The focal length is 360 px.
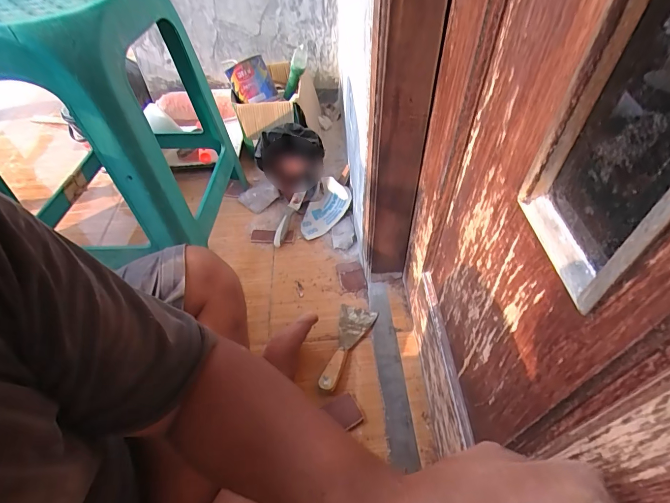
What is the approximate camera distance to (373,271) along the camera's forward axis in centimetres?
68.6

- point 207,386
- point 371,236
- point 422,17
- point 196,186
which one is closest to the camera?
point 207,386

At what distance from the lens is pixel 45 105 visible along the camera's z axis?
1.17 m

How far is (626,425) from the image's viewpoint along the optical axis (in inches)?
6.72

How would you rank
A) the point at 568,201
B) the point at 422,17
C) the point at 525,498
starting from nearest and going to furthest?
the point at 525,498 → the point at 568,201 → the point at 422,17

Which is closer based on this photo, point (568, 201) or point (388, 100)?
point (568, 201)

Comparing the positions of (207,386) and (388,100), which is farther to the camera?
(388,100)

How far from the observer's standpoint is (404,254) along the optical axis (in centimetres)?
64.8

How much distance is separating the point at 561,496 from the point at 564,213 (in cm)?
16.0

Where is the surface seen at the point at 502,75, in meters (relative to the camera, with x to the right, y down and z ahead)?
(0.133, -0.140, 0.286)

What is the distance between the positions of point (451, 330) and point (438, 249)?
0.11 metres

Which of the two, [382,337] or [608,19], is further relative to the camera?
[382,337]

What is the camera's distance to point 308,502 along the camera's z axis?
23.2 cm

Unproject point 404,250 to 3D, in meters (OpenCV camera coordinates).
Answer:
(0.122, -0.001, 0.636)

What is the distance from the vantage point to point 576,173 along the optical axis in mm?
222

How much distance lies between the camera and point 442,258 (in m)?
0.47

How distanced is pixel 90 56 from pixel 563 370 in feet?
1.89

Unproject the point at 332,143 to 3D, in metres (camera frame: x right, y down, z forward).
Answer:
(-0.008, -0.310, 1.034)

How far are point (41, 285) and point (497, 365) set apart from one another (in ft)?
1.10

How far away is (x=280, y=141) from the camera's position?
868 millimetres

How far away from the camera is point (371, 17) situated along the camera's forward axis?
0.41 meters

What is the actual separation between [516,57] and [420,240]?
31.7 centimetres

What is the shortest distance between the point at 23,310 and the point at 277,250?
59.7cm
